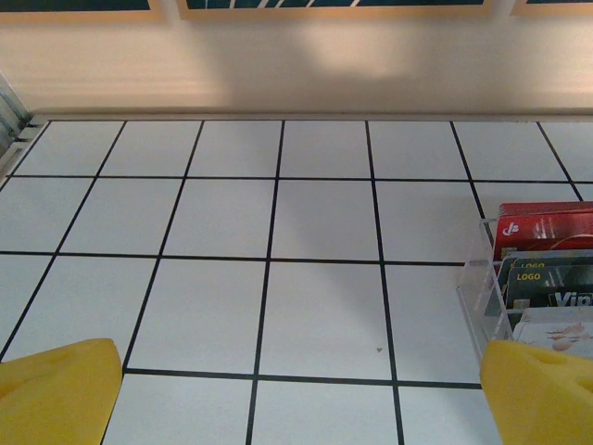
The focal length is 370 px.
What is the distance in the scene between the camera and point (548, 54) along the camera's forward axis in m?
0.40

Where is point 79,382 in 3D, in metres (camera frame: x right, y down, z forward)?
(-0.046, 0.034, 0.078)

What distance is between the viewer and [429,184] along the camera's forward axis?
373 millimetres

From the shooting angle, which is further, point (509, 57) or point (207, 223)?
point (509, 57)

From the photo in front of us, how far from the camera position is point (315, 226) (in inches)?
13.63

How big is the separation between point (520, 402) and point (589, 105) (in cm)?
51.5

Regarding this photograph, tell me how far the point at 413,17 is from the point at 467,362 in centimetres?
33.9

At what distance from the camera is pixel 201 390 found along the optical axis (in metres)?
0.26

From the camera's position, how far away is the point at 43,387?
6.7cm

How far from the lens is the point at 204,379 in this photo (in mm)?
265

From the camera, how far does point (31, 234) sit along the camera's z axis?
0.35 m

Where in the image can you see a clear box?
(533, 278)

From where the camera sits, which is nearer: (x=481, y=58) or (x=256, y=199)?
(x=256, y=199)

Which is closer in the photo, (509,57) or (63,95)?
(509,57)

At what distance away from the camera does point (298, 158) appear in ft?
1.32

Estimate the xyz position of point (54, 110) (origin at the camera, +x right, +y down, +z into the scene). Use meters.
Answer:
(-0.327, -0.154, 0.493)

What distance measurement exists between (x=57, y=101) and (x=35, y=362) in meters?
0.52

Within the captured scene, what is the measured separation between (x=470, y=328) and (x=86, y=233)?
0.35 m
